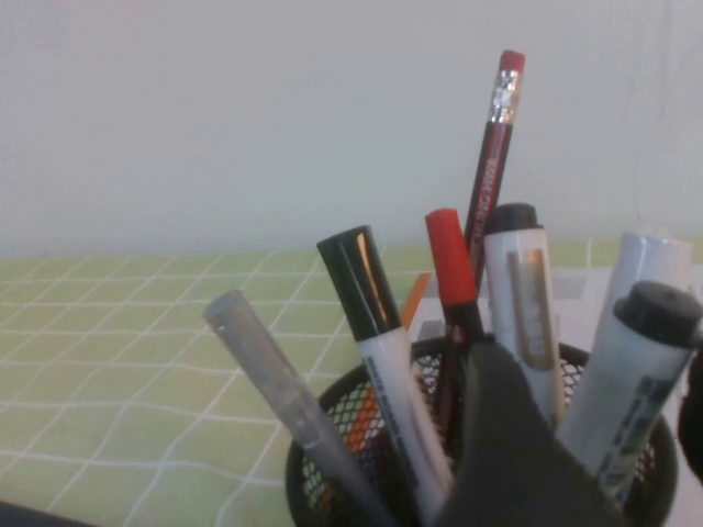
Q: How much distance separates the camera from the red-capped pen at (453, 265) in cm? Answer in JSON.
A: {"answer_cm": 18.5}
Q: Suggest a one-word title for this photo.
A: Stationery
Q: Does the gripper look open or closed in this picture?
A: It's hard to tell, because only blurry dark parts that may belong to the gripper are in view.
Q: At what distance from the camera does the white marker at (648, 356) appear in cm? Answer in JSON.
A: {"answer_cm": 12.3}
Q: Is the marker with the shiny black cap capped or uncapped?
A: Capped
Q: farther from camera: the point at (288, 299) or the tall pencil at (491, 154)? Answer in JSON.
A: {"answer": "point at (288, 299)"}
